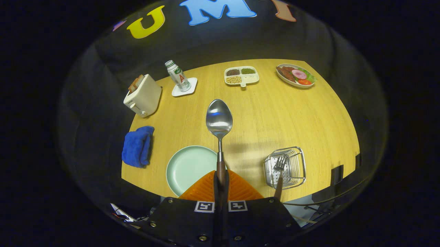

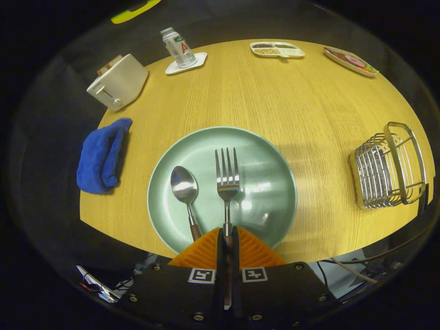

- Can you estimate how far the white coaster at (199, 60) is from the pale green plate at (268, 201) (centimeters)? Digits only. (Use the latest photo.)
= 50.2
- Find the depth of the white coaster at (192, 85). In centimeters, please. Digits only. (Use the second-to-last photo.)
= 52.8
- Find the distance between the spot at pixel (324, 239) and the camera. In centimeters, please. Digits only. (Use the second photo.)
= 13.8
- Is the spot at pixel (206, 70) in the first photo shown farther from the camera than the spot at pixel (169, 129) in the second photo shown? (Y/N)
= Y.
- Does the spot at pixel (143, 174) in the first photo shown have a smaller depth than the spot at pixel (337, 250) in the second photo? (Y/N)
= N.
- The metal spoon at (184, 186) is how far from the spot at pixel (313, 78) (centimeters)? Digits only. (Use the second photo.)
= 37.8
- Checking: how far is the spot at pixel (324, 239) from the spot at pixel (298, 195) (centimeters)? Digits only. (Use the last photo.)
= 8.8
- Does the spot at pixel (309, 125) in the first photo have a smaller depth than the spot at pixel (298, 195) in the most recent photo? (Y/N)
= N.
